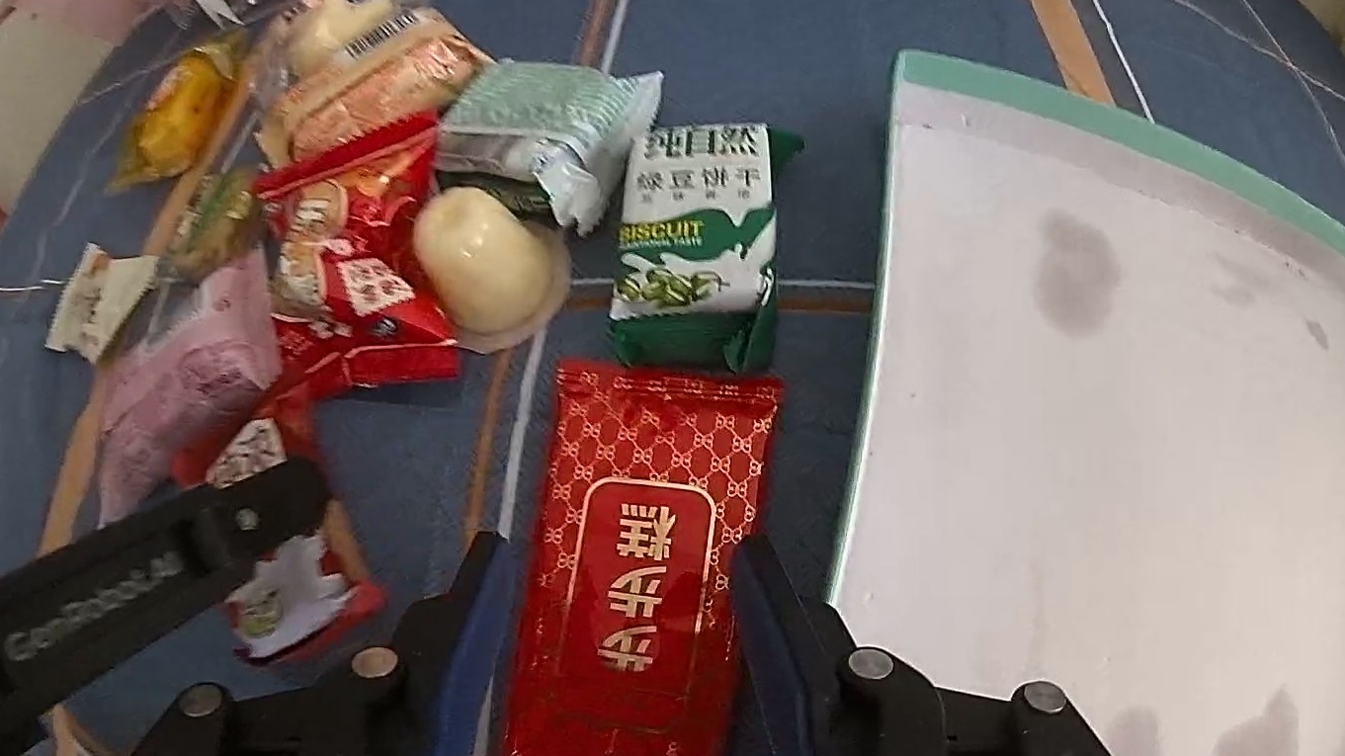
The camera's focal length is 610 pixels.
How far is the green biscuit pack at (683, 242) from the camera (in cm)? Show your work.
True size ≈ 4.1 cm
Opposite edges: (619, 234), (774, 255)
Size in pixels = √((774 − 619)² + (255 − 234)²) = 156 px
Distance from the camera = focal length × true size ÷ size in pixels = 610 × 4.1 ÷ 156 = 16.0 cm
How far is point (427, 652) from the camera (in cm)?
7.7
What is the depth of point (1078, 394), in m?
0.137
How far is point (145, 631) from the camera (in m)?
0.065
